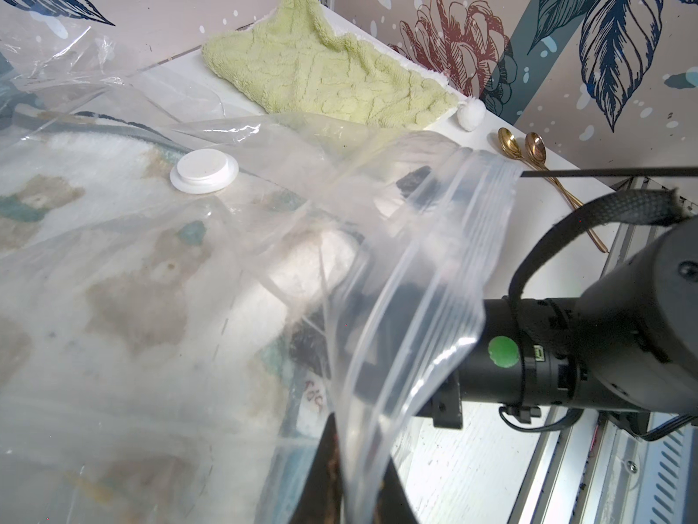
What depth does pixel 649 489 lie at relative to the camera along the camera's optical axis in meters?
0.287

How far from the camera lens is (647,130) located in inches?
18.48

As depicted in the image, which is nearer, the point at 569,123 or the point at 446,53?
the point at 569,123

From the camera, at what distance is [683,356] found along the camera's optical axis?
0.312 feet

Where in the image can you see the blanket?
(67,271)

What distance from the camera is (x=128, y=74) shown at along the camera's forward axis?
0.449m

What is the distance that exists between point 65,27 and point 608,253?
2.664 feet

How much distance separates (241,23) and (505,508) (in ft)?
2.601

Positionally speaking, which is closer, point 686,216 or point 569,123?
point 686,216

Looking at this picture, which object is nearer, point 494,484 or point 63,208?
point 63,208

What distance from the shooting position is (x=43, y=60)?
39.3 cm

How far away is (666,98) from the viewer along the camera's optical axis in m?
0.434

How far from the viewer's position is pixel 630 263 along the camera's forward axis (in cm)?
11.9

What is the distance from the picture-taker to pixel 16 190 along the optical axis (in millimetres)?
184

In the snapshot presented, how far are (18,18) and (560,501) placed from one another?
0.790 metres

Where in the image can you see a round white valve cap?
[203, 171]

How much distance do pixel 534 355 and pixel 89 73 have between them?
2.056 ft

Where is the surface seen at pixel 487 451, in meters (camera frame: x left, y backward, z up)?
(-0.133, -0.285, -0.170)

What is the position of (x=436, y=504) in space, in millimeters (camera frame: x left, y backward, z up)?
(-76, -261, -198)
